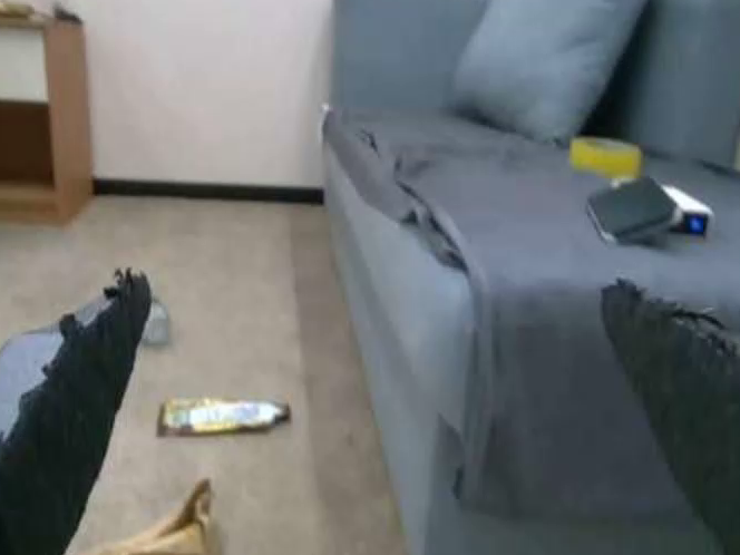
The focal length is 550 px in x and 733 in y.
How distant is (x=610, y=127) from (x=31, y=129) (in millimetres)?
1743

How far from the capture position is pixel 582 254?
1.921 ft

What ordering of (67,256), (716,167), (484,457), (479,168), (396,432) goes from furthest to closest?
(67,256)
(716,167)
(479,168)
(396,432)
(484,457)

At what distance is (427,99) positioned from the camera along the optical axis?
5.891 feet

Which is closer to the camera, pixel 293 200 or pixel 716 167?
pixel 716 167

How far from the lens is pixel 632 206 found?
68.6cm

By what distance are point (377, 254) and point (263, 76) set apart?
1.269m

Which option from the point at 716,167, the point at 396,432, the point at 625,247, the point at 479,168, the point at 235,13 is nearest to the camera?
the point at 625,247

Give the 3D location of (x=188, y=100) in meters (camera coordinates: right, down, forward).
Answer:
(-0.629, -0.459, 1.850)

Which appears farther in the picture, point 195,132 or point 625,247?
point 195,132

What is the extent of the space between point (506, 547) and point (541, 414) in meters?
0.185

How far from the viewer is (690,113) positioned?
3.779 ft

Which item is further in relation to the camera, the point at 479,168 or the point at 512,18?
the point at 512,18

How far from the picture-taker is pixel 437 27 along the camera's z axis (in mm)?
1773

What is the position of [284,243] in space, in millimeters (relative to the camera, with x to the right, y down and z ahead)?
(-257, -76, 1616)

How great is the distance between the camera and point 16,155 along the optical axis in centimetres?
174.1

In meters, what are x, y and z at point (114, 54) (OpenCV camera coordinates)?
(-0.864, -0.566, 1.781)

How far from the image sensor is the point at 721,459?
93mm

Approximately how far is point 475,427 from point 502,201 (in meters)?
0.302

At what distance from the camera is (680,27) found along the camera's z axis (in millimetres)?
1170

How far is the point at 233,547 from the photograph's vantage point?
65.6cm

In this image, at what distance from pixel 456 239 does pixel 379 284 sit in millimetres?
191

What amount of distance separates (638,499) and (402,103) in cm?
138.3
